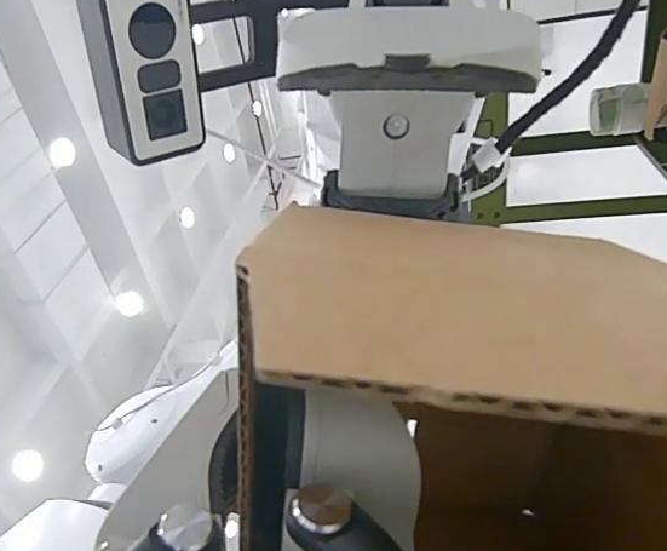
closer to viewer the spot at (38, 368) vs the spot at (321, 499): the spot at (321, 499)
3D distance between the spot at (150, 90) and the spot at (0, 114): 4.4 m
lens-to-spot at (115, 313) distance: 4.7 m
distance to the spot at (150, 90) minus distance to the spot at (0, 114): -3.7 m
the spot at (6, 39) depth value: 4.1 m
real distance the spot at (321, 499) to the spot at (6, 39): 5.0 m
